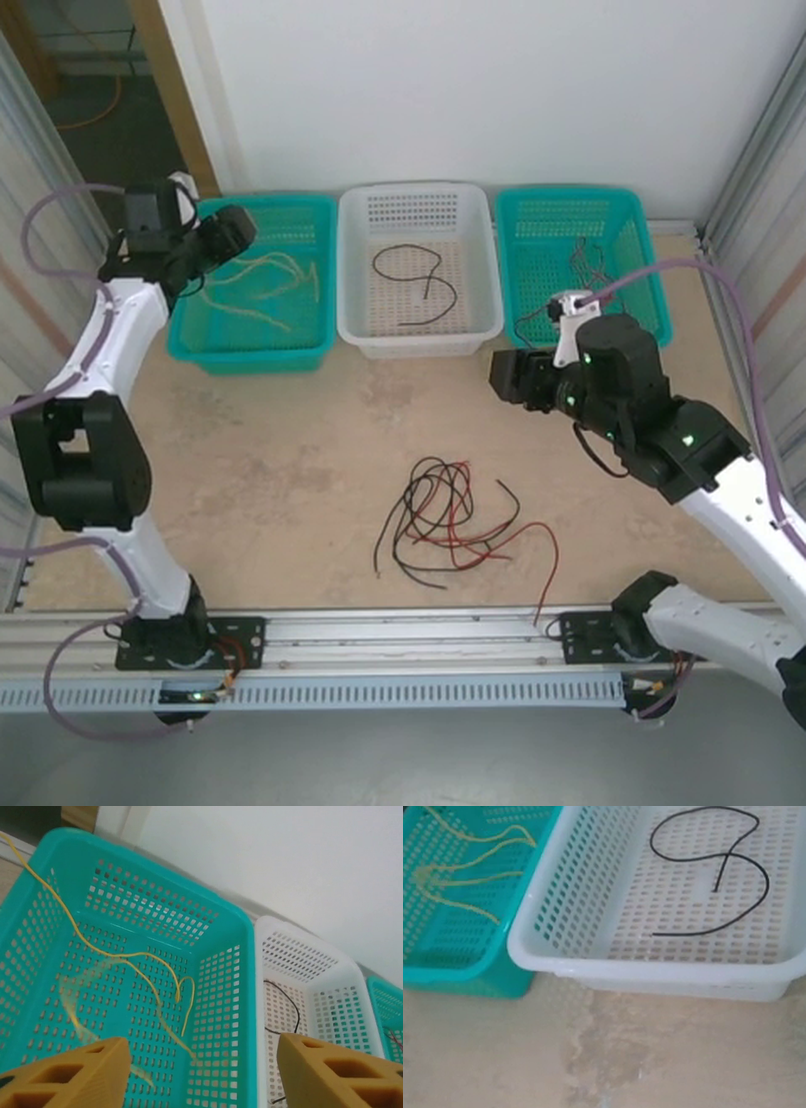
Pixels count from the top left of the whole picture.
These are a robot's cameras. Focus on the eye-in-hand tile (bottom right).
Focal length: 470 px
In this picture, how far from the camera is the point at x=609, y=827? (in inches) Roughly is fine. 22
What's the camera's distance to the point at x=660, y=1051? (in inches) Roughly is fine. 17
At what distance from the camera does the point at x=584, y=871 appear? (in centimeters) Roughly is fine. 51
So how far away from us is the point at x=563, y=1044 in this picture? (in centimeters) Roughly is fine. 47
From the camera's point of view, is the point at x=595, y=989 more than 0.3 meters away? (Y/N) Y
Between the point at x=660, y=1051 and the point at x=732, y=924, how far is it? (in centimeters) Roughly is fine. 15
